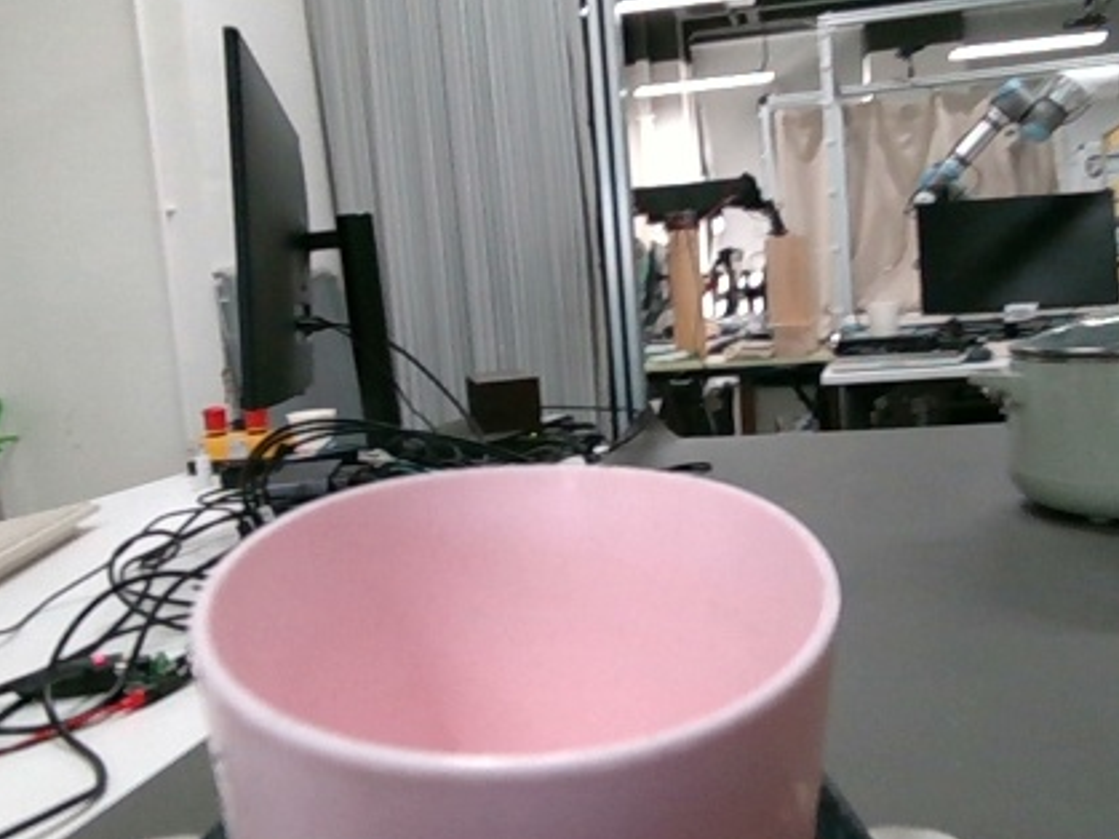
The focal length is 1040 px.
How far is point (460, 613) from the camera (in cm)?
14.8
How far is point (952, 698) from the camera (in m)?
0.515
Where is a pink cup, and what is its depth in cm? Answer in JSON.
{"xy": [516, 701], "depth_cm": 15.3}
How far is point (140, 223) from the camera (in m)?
2.349
